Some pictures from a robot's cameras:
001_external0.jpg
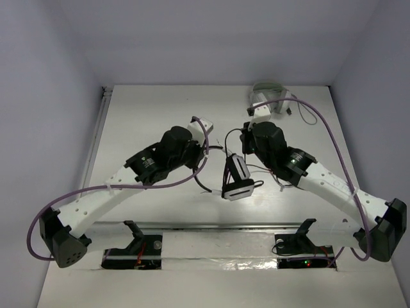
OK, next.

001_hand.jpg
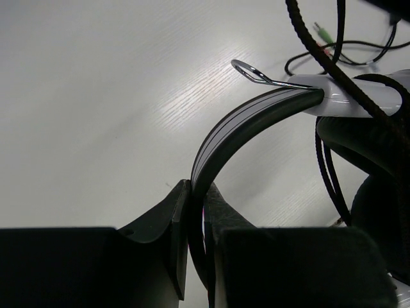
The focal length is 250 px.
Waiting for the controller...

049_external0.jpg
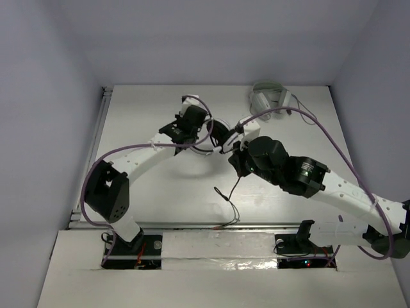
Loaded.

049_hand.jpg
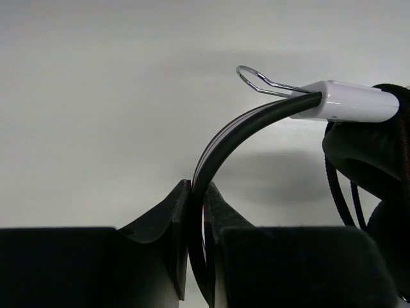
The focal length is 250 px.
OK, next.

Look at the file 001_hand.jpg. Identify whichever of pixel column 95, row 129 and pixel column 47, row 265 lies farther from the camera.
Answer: pixel column 95, row 129
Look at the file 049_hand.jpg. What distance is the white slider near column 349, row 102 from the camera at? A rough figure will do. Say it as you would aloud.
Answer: eleven centimetres
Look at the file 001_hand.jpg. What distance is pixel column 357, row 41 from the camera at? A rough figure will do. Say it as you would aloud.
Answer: thirty-nine centimetres
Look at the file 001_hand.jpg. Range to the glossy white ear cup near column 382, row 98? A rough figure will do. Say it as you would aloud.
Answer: eleven centimetres
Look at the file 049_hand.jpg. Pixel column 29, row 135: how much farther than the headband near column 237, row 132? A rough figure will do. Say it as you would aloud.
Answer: twenty centimetres
